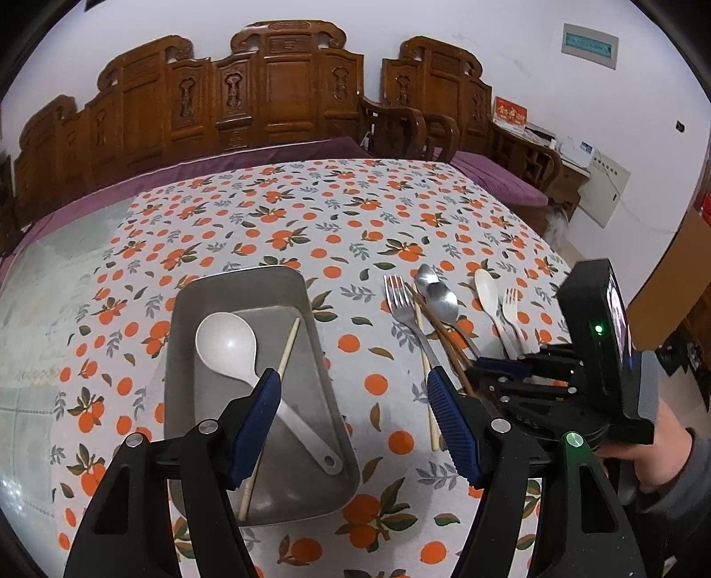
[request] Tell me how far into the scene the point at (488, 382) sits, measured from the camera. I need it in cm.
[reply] 21.0cm.
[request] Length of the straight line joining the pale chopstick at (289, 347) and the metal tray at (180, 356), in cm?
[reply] 10.1cm.
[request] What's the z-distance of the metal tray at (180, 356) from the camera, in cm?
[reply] 19.3cm.
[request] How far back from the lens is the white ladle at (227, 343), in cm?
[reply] 22.3cm.
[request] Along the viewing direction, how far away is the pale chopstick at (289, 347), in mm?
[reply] 246mm.
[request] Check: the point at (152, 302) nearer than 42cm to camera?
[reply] Yep.
